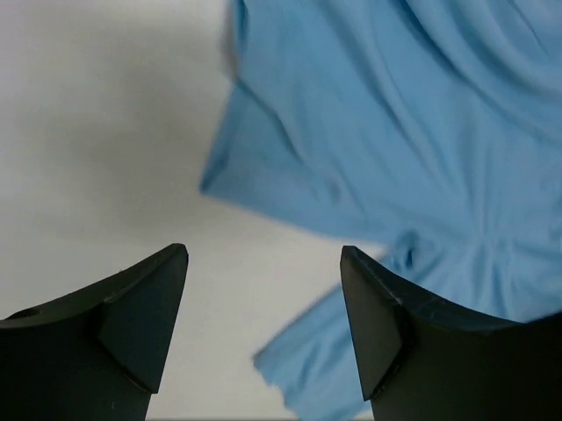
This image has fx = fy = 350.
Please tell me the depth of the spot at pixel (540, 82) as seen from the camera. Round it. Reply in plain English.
From the lens, the spot at pixel (540, 82) is about 0.24 m away.
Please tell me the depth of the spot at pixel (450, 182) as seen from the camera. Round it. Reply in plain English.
From the lens, the spot at pixel (450, 182) is about 0.28 m away.
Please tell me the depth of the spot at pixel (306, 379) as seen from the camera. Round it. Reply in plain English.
From the lens, the spot at pixel (306, 379) is about 0.41 m away.
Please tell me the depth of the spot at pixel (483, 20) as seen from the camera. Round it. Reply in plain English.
From the lens, the spot at pixel (483, 20) is about 0.21 m away.
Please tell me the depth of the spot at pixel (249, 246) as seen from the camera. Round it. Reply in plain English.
From the lens, the spot at pixel (249, 246) is about 0.27 m away.
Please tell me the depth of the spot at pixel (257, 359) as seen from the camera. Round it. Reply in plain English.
From the lens, the spot at pixel (257, 359) is about 0.37 m away.
